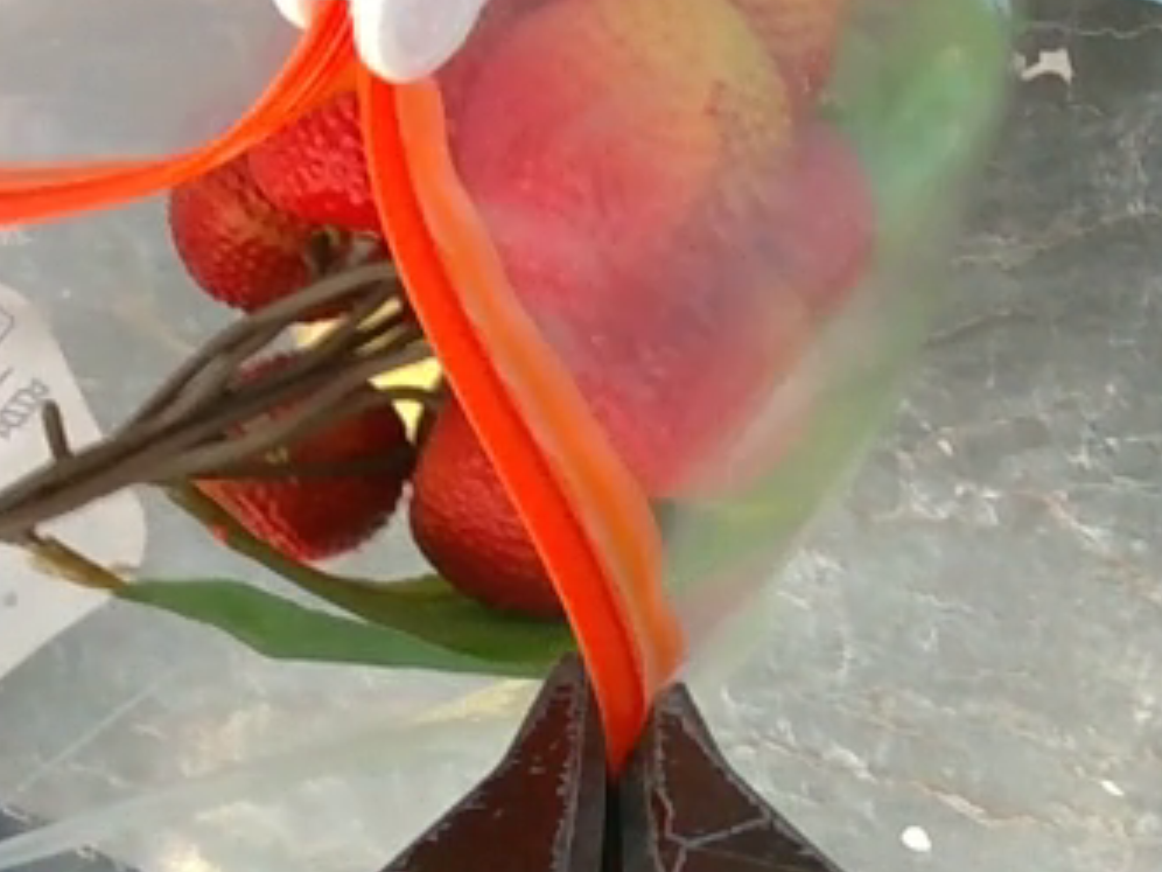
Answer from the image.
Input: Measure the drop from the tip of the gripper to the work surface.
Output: roughly 206 mm
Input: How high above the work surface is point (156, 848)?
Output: roughly 0 mm
